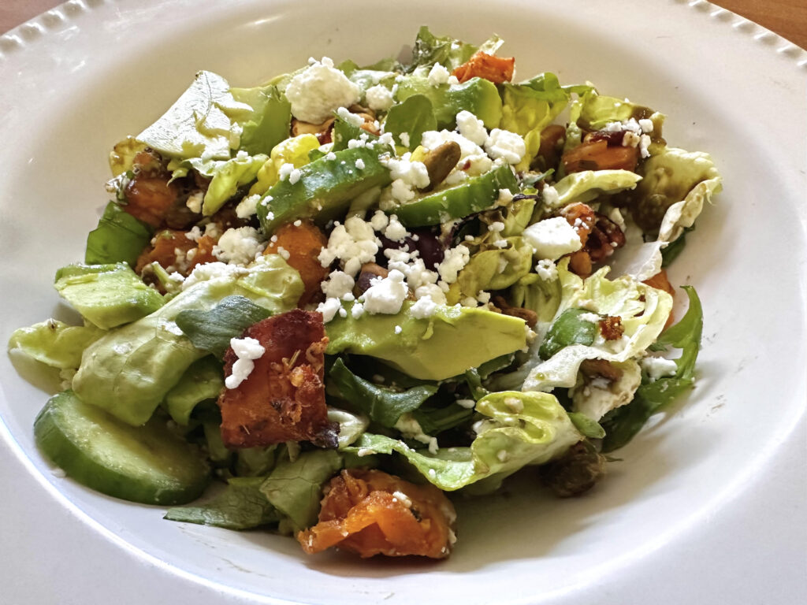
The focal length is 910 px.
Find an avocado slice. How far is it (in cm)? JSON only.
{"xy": [429, 339], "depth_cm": 22.8}
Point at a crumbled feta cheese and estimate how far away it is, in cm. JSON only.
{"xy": [321, 92], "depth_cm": 28.7}
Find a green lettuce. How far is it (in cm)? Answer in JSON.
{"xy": [165, 346], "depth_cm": 22.5}
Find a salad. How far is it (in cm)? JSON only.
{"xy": [372, 298], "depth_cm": 22.7}
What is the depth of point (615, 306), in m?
0.247
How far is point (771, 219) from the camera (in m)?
0.253
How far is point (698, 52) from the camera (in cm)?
29.7
